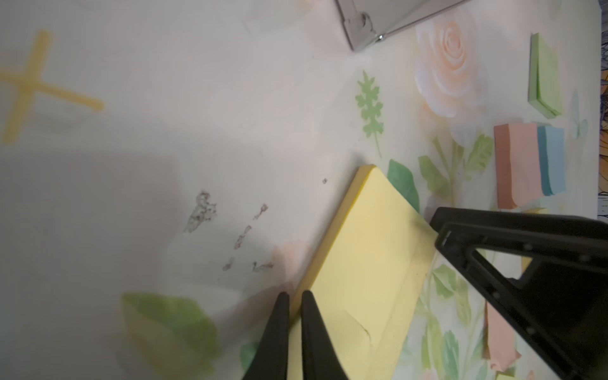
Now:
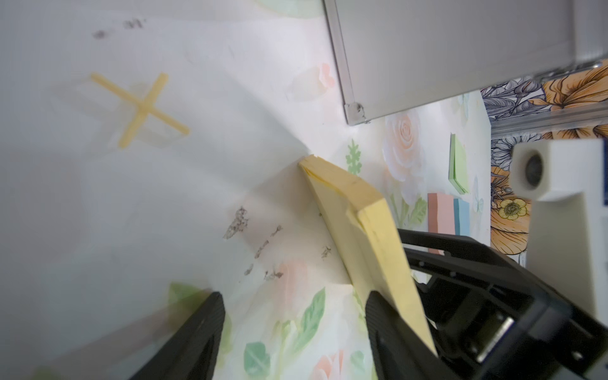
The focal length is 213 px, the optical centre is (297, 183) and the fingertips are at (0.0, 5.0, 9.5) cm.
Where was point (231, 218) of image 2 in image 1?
[191, 206]
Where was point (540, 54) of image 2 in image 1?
out of view
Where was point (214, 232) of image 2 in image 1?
[171, 226]
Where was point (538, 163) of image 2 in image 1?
out of view
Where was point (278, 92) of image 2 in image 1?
[232, 25]
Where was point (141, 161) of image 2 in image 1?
[44, 154]
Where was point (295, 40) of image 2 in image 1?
out of view
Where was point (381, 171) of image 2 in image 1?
[415, 108]
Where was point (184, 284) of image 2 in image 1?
[140, 293]
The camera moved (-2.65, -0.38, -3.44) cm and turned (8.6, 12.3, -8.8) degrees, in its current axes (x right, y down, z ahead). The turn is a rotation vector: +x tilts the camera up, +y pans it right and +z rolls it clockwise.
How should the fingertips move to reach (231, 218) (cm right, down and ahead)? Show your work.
In image 1: (191, 206)
Lens distortion: small
Without the rotation = (191, 206) rotated by (-8.6, -12.3, 8.8) degrees = (117, 222)
Parallax in x = 117 - 231 = -114 px
Pixels from centre = 117 - 297 = -180 px
Depth = (focal length * move right - pixels from centre * move ahead) / parallax = (213 * (-2.65) - (-180) * (-3.44)) / (-114) = (-564.45 - 619.2) / (-114) = -1183.65 / (-114) = 10.4 cm
Right of the camera = (x - centre x) * depth / focal length = (231 - 297) * 10.4 / 213 = -3.2 cm
Down from the camera = (y - centre y) * depth / focal length = (218 - 183) * 10.4 / 213 = 1.7 cm
Offset = (right, down, depth) - fingertips = (-3.2, 1.7, 10.4) - (0.0, 5.0, 9.5) = (-3.2, -3.3, 0.9) cm
Between the fingers? no
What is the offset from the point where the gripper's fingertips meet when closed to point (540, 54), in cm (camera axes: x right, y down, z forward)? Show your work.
In image 1: out of view, so can't triangulate
Depth by eye ~ 9.0 cm
Right of the camera ~ 10.3 cm
Down from the camera ~ -5.1 cm
Offset = (right, down, depth) - fingertips = (10.3, -5.1, 9.0) - (0.0, 5.0, 9.5) = (10.3, -10.1, -0.5) cm
Between the fingers? no
